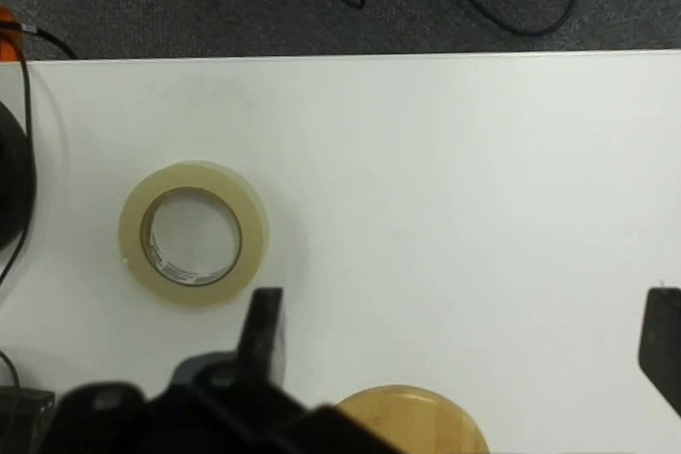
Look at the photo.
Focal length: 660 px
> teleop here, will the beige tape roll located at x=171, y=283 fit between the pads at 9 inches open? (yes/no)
Yes.
